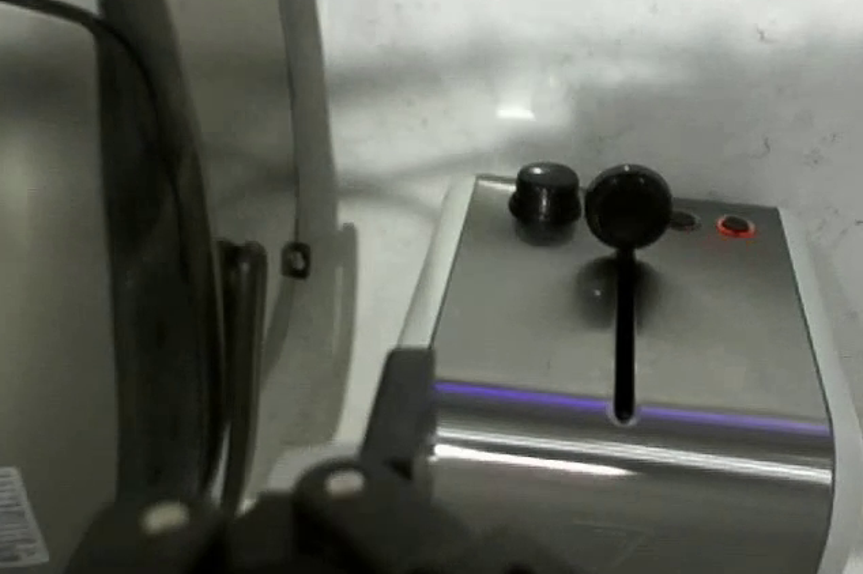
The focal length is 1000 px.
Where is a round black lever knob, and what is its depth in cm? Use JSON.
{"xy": [630, 207], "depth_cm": 36.0}
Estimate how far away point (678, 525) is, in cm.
31.0
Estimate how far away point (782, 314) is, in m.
0.36
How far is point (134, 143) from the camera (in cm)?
27.8
